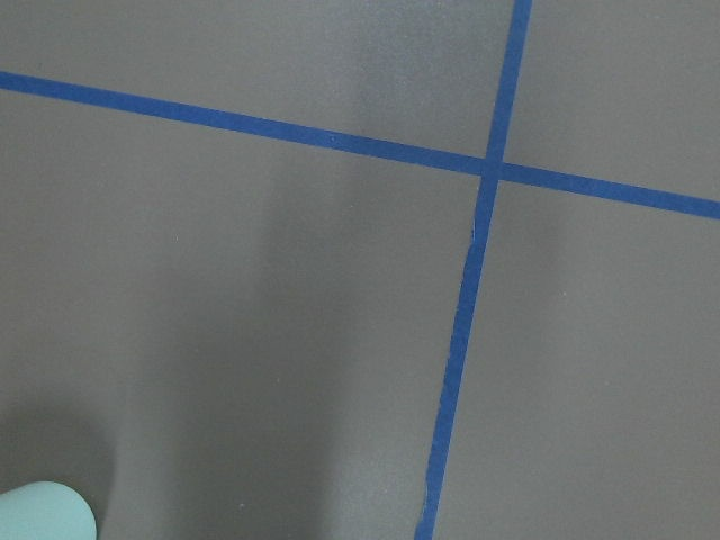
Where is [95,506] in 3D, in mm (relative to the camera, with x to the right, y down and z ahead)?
(-152, 137, 296)

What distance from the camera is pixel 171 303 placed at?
0.979ft

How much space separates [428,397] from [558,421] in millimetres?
76

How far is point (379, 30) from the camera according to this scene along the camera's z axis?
0.300 m

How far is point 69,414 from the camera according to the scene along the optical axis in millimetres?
297

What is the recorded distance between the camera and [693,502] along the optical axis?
11.60 inches

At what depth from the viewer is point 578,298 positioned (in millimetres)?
297

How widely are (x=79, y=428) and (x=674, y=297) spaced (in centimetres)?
34.9

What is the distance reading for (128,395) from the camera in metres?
0.298

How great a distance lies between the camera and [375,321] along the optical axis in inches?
11.70

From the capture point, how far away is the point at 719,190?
0.297 m

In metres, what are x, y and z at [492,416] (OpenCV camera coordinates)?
(0.075, 0.085, 0.296)

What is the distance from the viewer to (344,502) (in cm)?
29.6

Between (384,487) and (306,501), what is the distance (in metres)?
0.045

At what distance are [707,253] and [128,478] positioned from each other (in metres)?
0.355

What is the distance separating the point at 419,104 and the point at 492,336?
0.140m

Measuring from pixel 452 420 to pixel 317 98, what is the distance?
0.200 metres

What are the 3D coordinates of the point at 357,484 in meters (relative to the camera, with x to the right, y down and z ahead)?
(-0.002, 0.123, 0.296)
